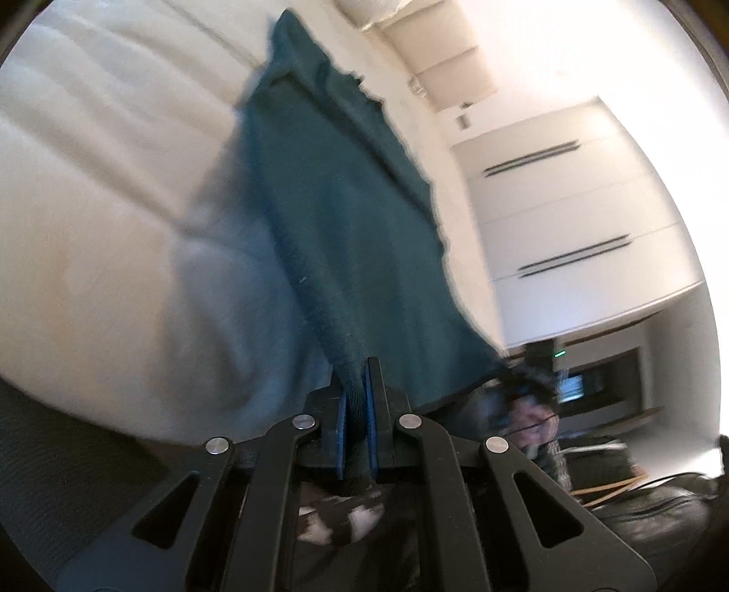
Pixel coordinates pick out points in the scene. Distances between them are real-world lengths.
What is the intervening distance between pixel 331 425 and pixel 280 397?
0.334 ft

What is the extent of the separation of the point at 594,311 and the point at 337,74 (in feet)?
7.65

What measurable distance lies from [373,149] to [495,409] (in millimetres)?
458

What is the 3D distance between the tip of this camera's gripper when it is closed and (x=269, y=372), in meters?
0.07

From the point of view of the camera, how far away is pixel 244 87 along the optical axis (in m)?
0.19

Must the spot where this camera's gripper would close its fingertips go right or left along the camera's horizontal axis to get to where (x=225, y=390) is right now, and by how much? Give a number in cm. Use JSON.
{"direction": "left", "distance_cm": 7.3}

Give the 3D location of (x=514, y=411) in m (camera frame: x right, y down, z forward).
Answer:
(0.259, 0.199, 0.384)

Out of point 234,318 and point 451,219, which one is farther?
point 451,219

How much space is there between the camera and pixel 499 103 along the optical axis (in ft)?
6.92

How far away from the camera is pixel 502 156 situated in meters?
2.37

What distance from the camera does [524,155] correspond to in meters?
2.22

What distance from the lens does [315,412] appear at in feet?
0.27

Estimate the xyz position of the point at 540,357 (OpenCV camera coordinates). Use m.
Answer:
(0.287, 0.104, 0.368)

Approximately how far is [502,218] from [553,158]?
2.966ft

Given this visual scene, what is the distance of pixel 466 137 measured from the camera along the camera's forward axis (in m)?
2.65

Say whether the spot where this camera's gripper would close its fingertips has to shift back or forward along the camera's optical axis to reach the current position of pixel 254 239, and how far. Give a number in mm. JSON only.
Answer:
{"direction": "forward", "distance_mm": 47}

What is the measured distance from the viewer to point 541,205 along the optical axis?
2.05 metres

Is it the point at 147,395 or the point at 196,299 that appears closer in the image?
the point at 147,395

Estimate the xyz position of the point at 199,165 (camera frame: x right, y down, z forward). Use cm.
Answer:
(-10.3, -8.2, 14.6)

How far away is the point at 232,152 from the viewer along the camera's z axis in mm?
171

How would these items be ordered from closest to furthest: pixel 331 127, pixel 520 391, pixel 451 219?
pixel 331 127
pixel 520 391
pixel 451 219

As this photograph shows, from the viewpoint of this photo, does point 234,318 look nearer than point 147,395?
No

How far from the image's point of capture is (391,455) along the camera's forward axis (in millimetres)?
64

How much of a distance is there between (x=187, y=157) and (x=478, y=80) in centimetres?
263.3

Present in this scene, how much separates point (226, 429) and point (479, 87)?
2.79 m

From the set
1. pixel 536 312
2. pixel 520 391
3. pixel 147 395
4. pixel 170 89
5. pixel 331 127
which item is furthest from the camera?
pixel 536 312

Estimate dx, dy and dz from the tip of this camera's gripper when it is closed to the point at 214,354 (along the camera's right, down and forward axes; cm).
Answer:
(-7.9, -0.1, 0.5)
